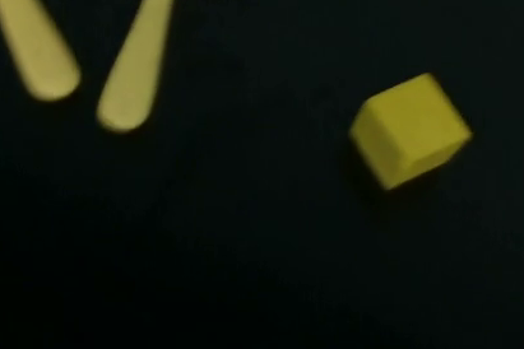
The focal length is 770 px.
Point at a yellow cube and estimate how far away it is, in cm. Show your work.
Location: (407, 131)
Opposite edges: (363, 157), (450, 103)
Size in the image = sqrt((450 - 363)^2 + (157 - 103)^2) = 102 px
Real size ≈ 4.9 cm
Distance from the camera = focal length * real size / size in the image = 770 * 4.9 / 102 = 37.0 cm
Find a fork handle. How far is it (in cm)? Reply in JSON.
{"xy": [41, 55], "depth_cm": 36.5}
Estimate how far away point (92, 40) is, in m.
0.378
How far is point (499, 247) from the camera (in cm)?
36.6
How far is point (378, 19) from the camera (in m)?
0.416
